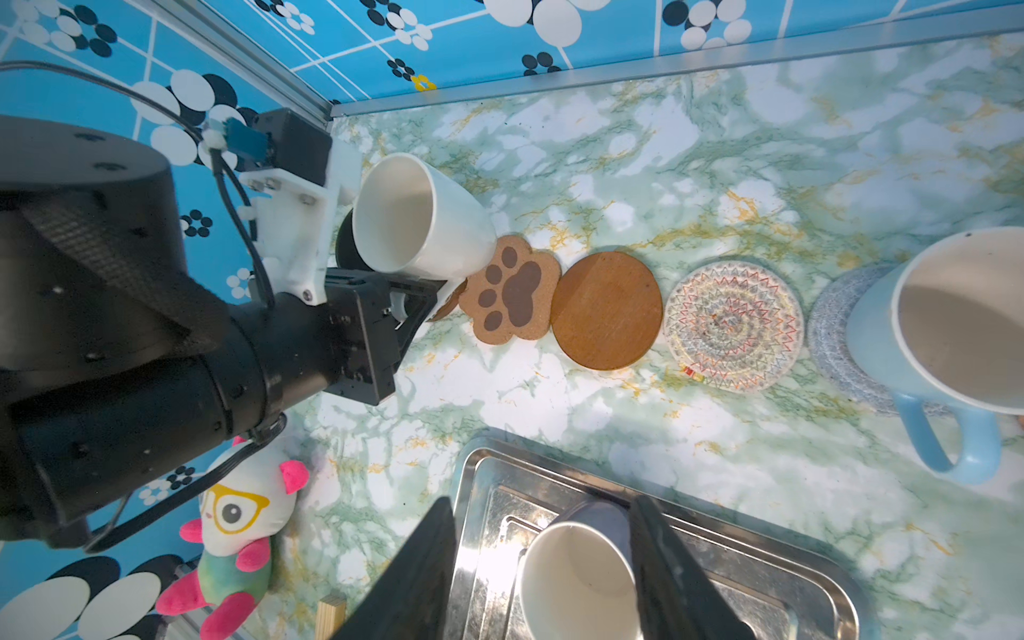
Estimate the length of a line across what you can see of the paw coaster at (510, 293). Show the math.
Real span ≈ 11.0 cm
Edges: (485, 343), (537, 252)
Apparent span = sqrt((537 - 485)^2 + (343 - 252)^2) = 105 px
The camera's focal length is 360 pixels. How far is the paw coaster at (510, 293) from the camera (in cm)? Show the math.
Distance from the camera = focal length * real span / apparent span = 360 * 11.0 / 105 = 37.7 cm
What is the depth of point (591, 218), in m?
0.382
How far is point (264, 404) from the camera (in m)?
0.172
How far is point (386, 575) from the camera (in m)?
0.065
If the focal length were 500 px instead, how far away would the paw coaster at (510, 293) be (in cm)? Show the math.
Distance from the camera = focal length * real span / apparent span = 500 * 11.0 / 105 = 52.4 cm
